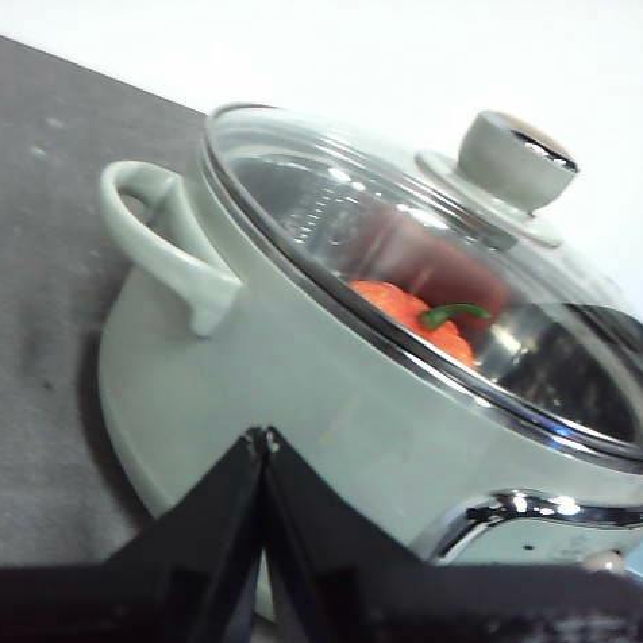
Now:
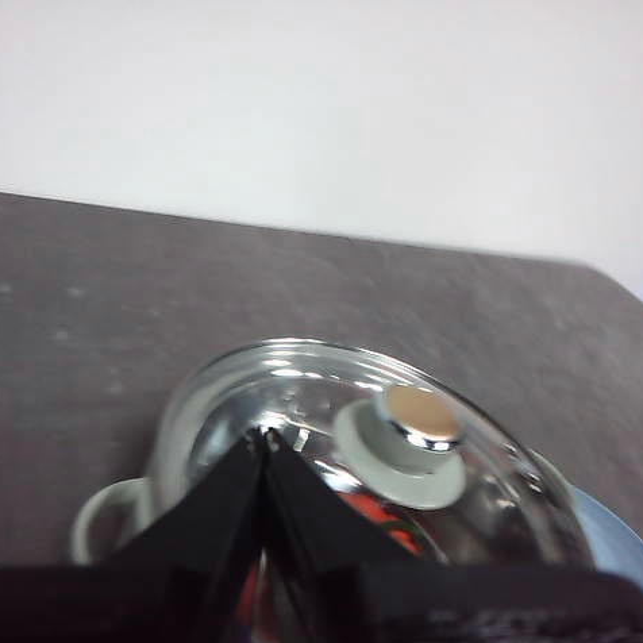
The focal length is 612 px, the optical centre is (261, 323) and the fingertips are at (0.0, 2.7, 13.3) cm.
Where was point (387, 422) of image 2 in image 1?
[504, 130]
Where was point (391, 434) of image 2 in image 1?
[507, 140]
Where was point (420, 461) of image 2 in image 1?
[540, 176]
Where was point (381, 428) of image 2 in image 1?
[495, 137]
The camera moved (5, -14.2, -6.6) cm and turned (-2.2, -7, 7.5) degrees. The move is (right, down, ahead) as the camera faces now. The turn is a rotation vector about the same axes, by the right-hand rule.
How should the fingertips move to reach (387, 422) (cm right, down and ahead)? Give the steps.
In image 1: (504, 130)
Lens distortion: small
Without the rotation = (504, 130) rotated by (2.2, 7, -7.5) degrees = (568, 55)
Shift in y = 55 - 422 = -367 px
Pixels from centre = 55 - 323 = -268 px
Depth = (focal length × move down - pixels from centre × move ahead) / shift = (612 × (-14.2) - (-268) × (-6.6)) / (-367) = (-8690.4 - 1768.8) / (-367) = -10459.2 / (-367) = 28.5 cm
Right of the camera = (x - centre x) × depth / focal length = (387 - 261) × 28.5 / 612 = 5.9 cm
Down from the camera = (y - centre y) × depth / focal length = (422 - 323) × 28.5 / 612 = 4.6 cm
Offset = (right, down, depth) - fingertips = (5.9, 4.6, 28.5) - (0.0, 2.7, 13.3) = (5.9, 1.9, 15.2) cm
Between the fingers? no
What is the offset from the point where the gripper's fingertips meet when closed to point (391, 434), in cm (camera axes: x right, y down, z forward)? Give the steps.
In image 1: (507, 140)
Lens distortion: small
Without the rotation = (507, 140) rotated by (2.2, 7, -7.5) degrees = (573, 65)
Shift in y = 65 - 434 = -369 px
Pixels from centre = 65 - 323 = -258 px
Depth = (focal length × move down - pixels from centre × move ahead) / shift = (612 × (-14.2) - (-258) × (-6.6)) / (-369) = (-8690.4 - 1702.8) / (-369) = -10393.2 / (-369) = 28.2 cm
Right of the camera = (x - centre x) × depth / focal length = (391 - 261) × 28.2 / 612 = 6.0 cm
Down from the camera = (y - centre y) × depth / focal length = (434 - 323) × 28.2 / 612 = 5.1 cm
Offset = (right, down, depth) - fingertips = (6.0, 5.1, 28.2) - (0.0, 2.7, 13.3) = (6.0, 2.4, 14.9) cm
Between the fingers? no
